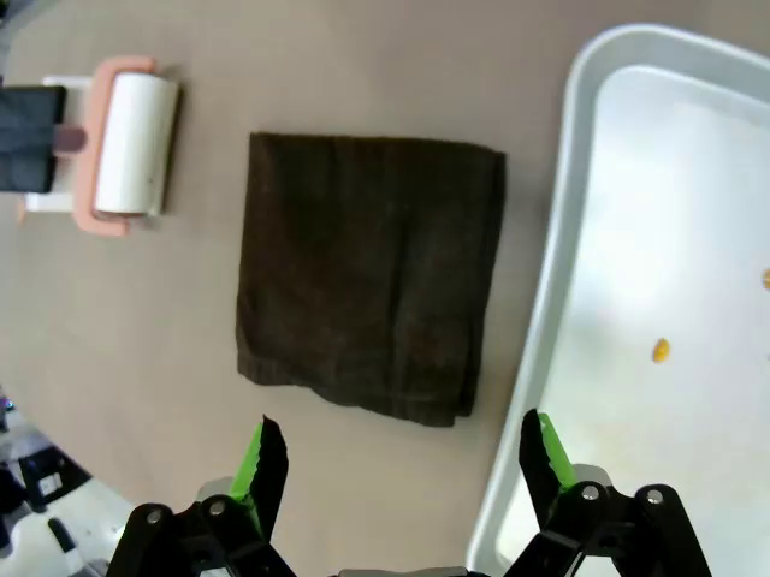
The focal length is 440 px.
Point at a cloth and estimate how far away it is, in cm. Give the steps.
Location: (369, 247)
Edges: (357, 405), (379, 138)
Apparent size = √((379 - 357)² + (405 - 138)²) = 268 px
Real size ≈ 15.9 cm
Distance = focal length × real size / apparent size = 440 × 15.9 / 268 = 26.1 cm
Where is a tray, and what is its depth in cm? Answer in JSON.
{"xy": [658, 245], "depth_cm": 19.8}
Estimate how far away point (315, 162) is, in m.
0.257
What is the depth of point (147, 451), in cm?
36.8
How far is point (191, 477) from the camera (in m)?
0.348
